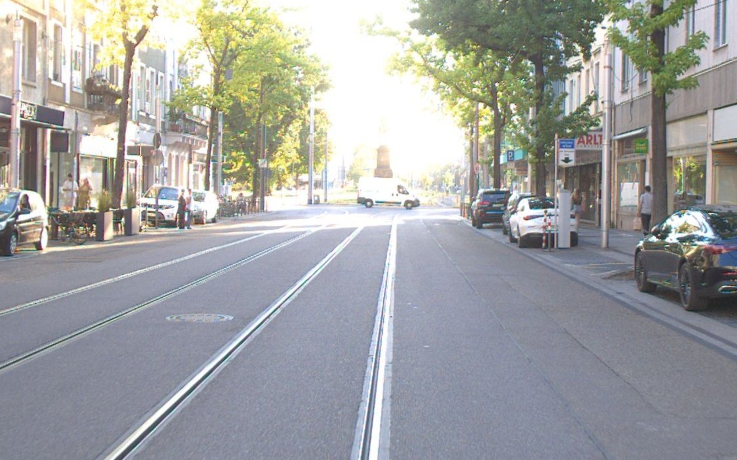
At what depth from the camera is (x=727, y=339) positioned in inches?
468

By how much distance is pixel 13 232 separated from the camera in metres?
24.7

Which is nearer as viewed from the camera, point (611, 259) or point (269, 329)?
point (269, 329)

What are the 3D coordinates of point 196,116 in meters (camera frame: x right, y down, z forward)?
(-10.65, -6.75, 66.78)

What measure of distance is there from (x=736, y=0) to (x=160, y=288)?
19104 millimetres

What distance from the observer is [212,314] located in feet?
43.0

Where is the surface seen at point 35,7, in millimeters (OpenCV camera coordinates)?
(-12474, -7970, 40356)

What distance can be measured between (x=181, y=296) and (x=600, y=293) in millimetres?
6647

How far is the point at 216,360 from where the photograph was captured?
32.1 ft

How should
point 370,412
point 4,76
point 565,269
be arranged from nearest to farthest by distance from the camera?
point 370,412
point 565,269
point 4,76

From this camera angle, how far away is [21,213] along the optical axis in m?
25.5

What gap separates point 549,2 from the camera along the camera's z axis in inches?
1549

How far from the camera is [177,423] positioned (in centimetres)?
714

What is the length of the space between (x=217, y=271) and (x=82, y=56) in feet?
97.7

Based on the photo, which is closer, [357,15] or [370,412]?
[370,412]

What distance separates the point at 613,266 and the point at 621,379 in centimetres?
1461

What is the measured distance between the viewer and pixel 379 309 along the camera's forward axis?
45.6 ft

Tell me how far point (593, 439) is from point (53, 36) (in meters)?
39.6

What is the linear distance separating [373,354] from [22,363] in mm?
3086

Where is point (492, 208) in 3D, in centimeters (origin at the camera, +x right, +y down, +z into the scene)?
(579, -95, 4957)

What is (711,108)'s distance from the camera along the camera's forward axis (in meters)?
31.0

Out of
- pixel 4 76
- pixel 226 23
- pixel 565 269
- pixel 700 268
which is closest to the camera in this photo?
pixel 700 268
